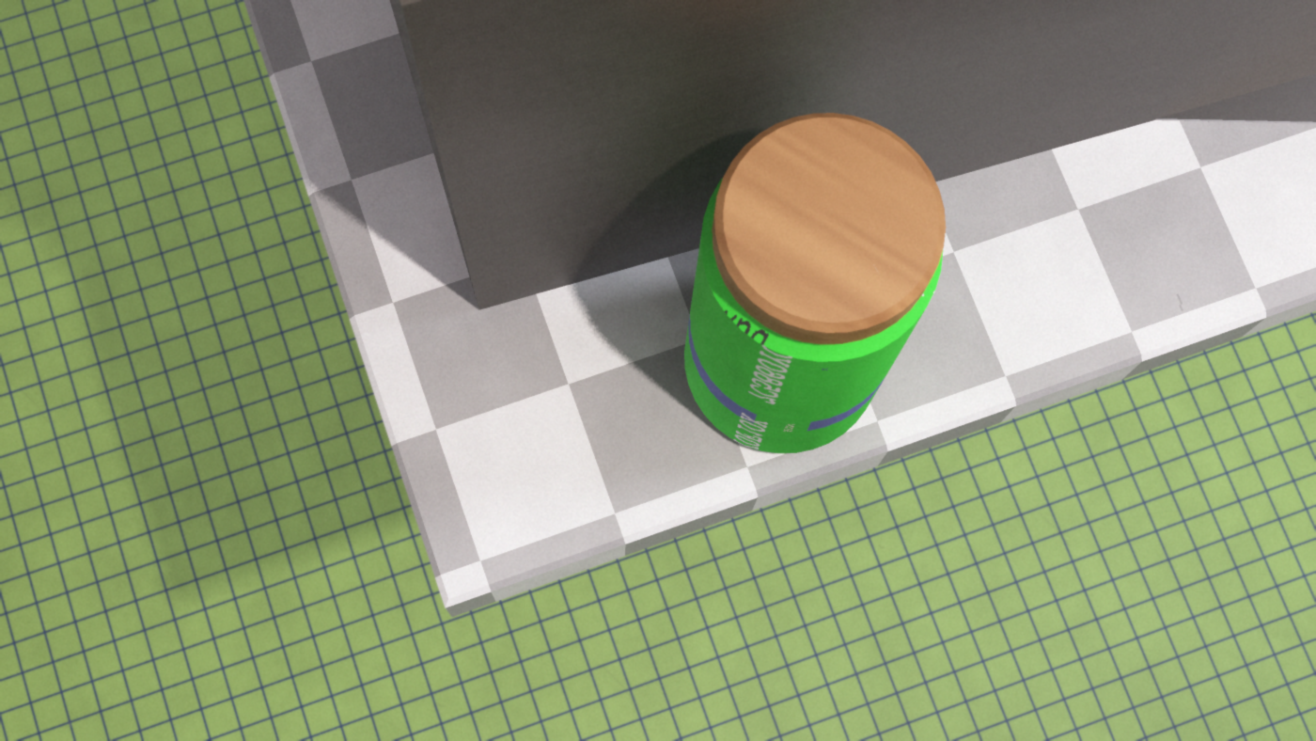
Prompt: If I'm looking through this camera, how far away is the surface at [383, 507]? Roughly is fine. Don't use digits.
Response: One thousand five hundred fifteen millimetres

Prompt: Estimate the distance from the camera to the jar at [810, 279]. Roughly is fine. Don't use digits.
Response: Four hundred forty-two millimetres

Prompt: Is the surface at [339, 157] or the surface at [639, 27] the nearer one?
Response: The surface at [639, 27]

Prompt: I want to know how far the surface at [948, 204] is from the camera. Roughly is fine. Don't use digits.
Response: Five hundred ninety-five millimetres

